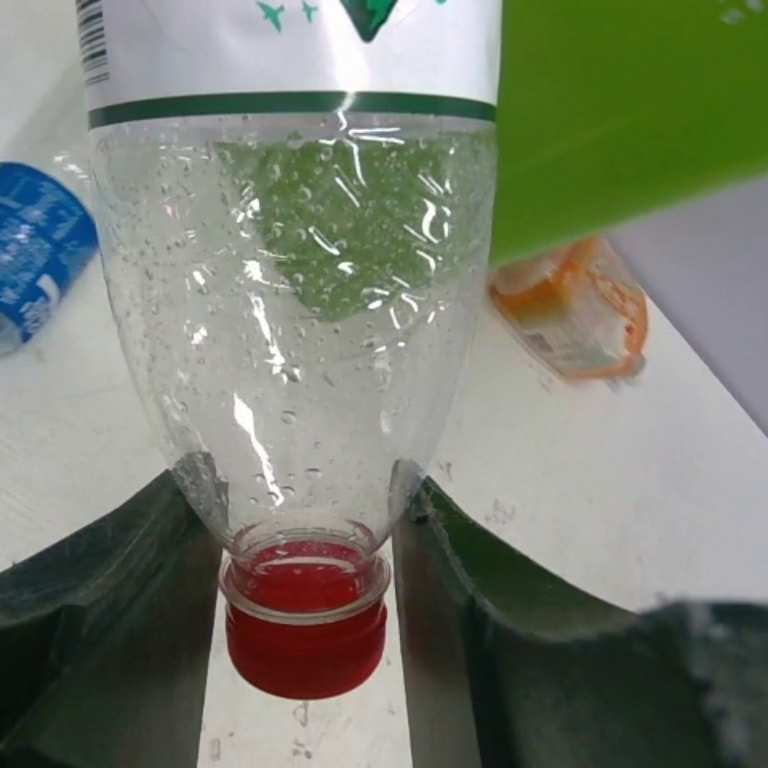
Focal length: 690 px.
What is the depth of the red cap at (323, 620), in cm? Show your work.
Actual size ≈ 2.6 cm
Edge pixels: (228, 620), (384, 620)
Apparent size = 384 - 228 = 156 px
Distance = focal length × actual size / apparent size = 690 × 2.6 / 156 = 11.5 cm
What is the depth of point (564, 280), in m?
0.562
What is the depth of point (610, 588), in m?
0.632
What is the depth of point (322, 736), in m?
0.430
